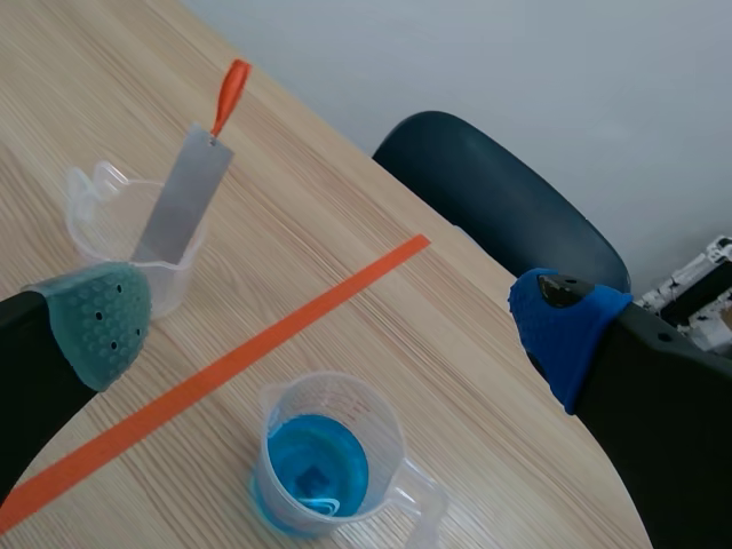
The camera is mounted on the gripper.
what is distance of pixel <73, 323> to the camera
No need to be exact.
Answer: It's roughly 0.09 m from the lens.
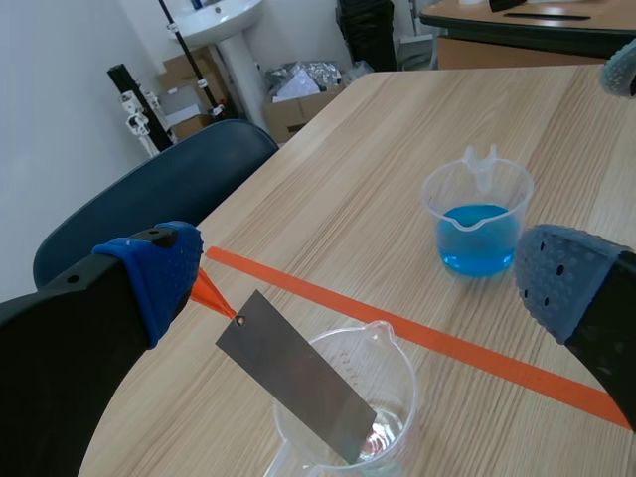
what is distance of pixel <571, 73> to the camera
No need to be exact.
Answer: It's roughly 0.60 m from the lens.
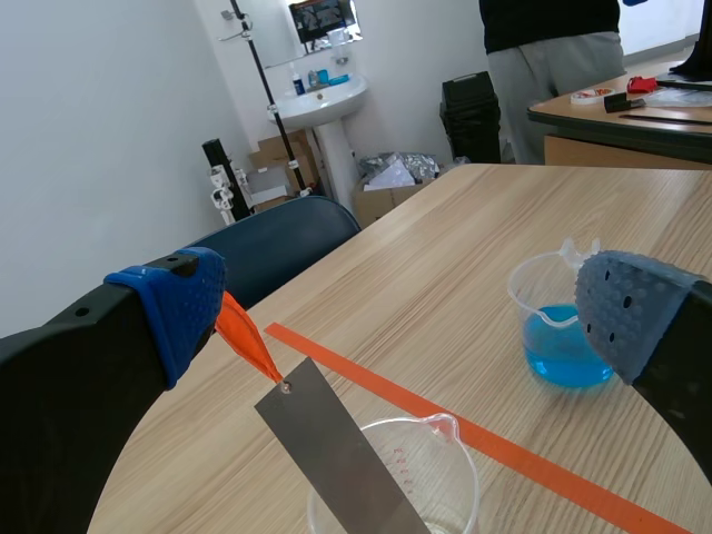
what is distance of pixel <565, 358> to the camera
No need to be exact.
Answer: It's roughly 0.34 m from the lens.
